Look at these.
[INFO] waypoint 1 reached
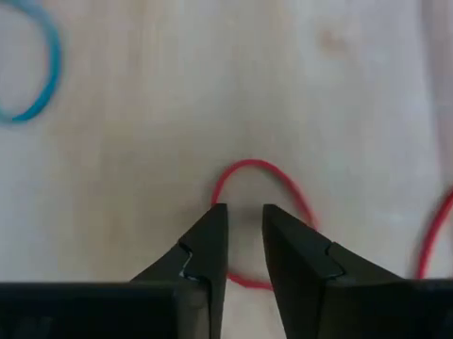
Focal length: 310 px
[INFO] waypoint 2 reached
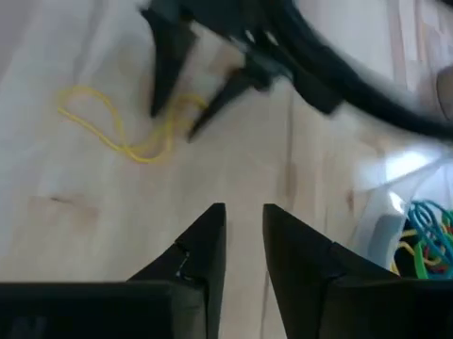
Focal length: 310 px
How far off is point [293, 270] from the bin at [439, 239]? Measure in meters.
0.240 m
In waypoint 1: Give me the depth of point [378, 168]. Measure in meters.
0.113 m
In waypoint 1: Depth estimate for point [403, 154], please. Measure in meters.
0.113 m
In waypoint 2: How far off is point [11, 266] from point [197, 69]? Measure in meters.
0.205 m
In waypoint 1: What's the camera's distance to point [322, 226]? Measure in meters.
0.114 m
